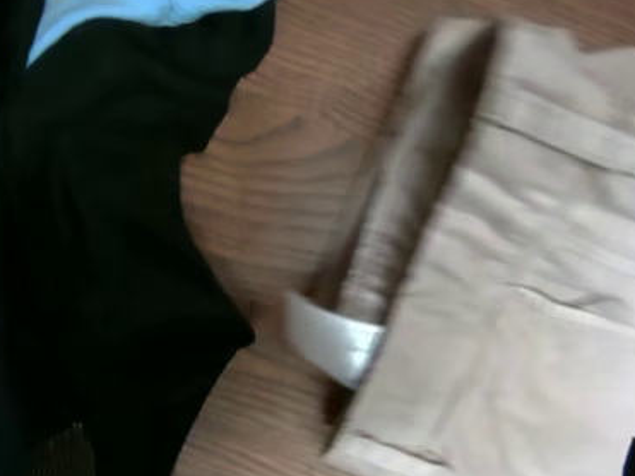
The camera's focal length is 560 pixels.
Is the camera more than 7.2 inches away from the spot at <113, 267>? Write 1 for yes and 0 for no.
1
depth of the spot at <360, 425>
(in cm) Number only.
27.5
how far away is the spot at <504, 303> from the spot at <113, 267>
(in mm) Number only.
192
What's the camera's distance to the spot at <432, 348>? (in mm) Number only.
275
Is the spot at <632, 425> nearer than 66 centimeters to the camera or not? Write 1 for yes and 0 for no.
1
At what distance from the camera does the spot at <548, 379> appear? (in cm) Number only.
27.9
